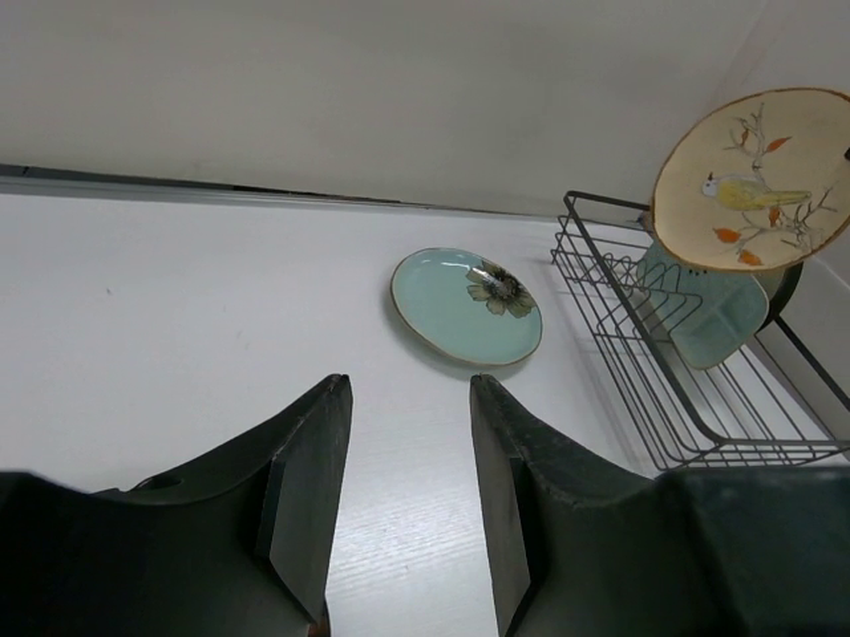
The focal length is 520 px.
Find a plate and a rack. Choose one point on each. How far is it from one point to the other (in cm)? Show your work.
Plate: at (458, 299), depth ≈ 66.3 cm
Rack: at (727, 414), depth ≈ 68.4 cm
Gap in the image plane ≈ 38.9 cm
Depth gap = 68.4 - 66.3 = 2.1 cm
Distance = √(gap in the image plane² + depth gap²) = √(38.9² + 2.1²) = 39.0 cm
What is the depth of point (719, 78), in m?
0.85
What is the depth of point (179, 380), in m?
0.47
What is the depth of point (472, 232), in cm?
78.8
